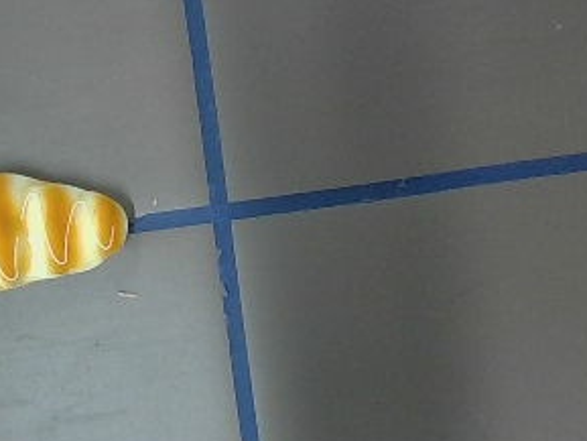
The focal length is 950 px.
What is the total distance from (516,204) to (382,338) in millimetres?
103

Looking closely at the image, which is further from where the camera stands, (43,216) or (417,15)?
(417,15)

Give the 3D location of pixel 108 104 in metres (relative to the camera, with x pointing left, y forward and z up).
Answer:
(0.100, 0.512, 0.063)

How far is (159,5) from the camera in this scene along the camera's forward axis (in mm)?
510

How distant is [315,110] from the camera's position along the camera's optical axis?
52.1 cm

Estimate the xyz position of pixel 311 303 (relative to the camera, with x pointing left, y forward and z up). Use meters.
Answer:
(-0.010, 0.529, -0.046)

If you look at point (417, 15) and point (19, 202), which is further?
point (417, 15)

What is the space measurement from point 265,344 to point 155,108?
14.3cm

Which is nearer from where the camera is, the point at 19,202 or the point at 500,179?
the point at 19,202

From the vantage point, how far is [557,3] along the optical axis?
525 millimetres

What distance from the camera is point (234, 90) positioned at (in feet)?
1.70

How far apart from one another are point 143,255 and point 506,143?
207 millimetres

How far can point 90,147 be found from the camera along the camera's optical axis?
51.3cm

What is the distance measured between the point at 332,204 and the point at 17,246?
171mm

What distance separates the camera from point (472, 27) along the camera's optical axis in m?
0.52

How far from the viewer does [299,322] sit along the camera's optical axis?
53.0 centimetres

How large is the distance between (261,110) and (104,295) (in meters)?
0.13

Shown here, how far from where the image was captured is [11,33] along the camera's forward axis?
505mm

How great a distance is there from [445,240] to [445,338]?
0.06 metres

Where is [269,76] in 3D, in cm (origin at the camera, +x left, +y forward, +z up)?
(1.4, 51.7, 7.7)

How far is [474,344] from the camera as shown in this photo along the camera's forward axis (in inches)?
21.17
